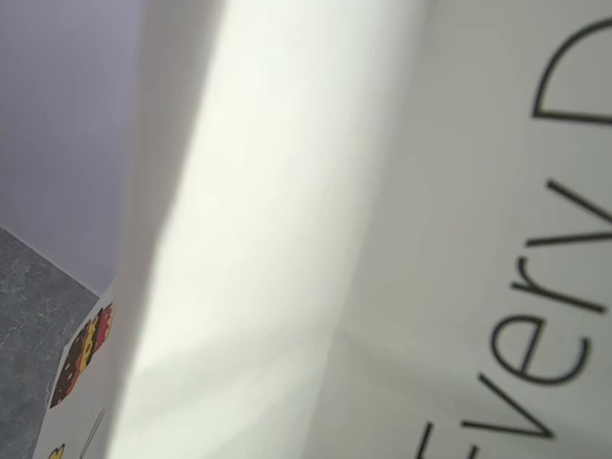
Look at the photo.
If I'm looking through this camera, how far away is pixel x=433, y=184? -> 0.091 m
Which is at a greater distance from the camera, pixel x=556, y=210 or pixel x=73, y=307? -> pixel x=73, y=307
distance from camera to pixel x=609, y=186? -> 0.086 m
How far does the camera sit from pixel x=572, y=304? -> 0.088 m
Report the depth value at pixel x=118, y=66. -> 0.684 m
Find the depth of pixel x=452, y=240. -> 0.091 m
